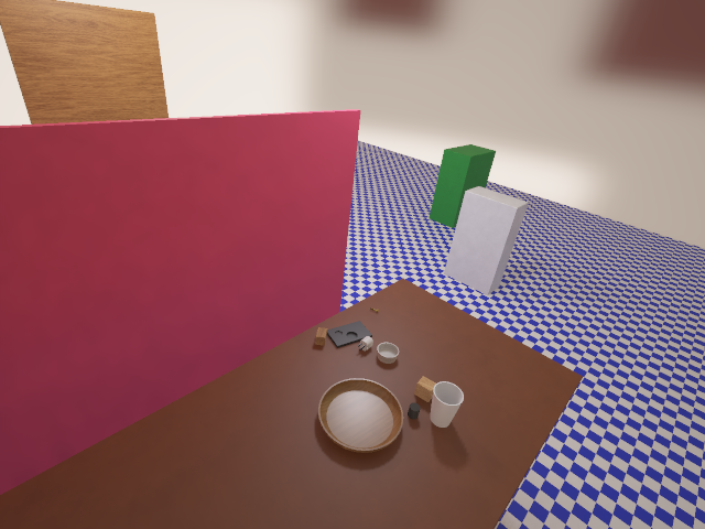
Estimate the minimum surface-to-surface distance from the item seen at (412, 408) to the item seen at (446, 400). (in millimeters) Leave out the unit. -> 27
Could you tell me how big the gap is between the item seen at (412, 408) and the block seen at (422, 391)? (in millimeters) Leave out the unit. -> 47
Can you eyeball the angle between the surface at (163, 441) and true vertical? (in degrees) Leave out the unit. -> 90
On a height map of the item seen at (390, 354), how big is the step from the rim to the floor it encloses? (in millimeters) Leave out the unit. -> 21
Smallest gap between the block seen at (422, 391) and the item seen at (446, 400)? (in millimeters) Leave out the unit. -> 21
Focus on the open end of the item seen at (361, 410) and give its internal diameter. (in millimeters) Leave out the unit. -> 197
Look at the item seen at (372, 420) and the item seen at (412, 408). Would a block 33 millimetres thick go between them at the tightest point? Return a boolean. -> false
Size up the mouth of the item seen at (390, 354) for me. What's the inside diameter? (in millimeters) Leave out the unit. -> 59
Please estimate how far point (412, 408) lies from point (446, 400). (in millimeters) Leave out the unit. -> 92
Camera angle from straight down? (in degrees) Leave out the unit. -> 60
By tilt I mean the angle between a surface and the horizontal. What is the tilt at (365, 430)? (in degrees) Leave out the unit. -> 0
